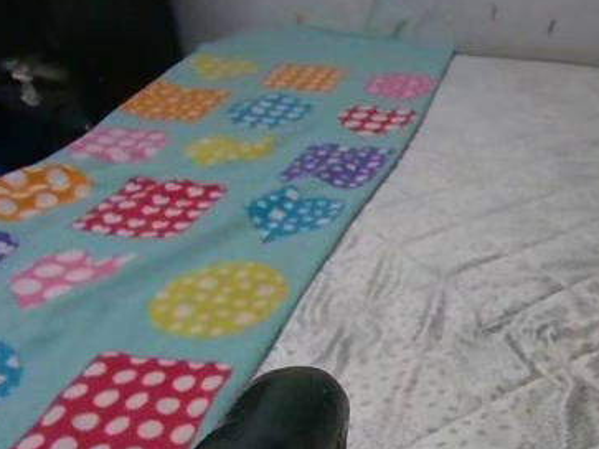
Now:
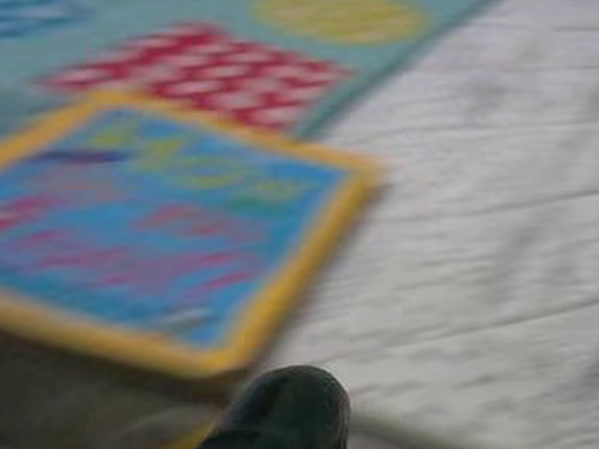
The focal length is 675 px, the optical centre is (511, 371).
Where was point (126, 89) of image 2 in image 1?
[68, 448]
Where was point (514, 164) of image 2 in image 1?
[365, 423]
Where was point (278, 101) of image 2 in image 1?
[180, 420]
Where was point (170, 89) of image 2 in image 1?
[100, 436]
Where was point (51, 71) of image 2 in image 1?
[9, 447]
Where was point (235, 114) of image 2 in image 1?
[150, 446]
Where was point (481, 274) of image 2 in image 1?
out of view
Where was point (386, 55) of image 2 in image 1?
[260, 335]
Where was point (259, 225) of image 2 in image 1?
out of view
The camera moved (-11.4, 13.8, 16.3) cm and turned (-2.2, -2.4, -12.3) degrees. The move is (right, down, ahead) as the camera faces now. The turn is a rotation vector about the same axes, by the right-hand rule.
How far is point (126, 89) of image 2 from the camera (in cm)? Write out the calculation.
Same point in image 1: (68, 448)
Lens distortion: small
With the camera's turn undone = (68, 448) rotated by (2.2, 2.4, 12.3) degrees = (104, 330)
Disparity in y = 330 - 89 = 241 px
Pixels from centre = 330 - 371 = -41 px
Depth = (focal length * move down - pixels from centre * move ahead) / disparity = (675 * 13.8 - (-41) * 16.3) / 241 = (9315 - (-668.3)) / 241 = 9983.3 / 241 = 41.4 cm
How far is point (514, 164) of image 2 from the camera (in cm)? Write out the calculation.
Same point in image 1: (365, 423)
Lens distortion: small
With the camera's turn undone = (365, 423) rotated by (2.2, 2.4, 12.3) degrees = (389, 368)
Disparity in y = 368 - 164 = 204 px
Pixels from centre = 368 - 371 = -3 px
Depth = (focal length * move down - pixels from centre * move ahead) / disparity = (675 * 13.8 - (-3) * 16.3) / 204 = (9315 - (-48.9)) / 204 = 9363.9 / 204 = 45.9 cm
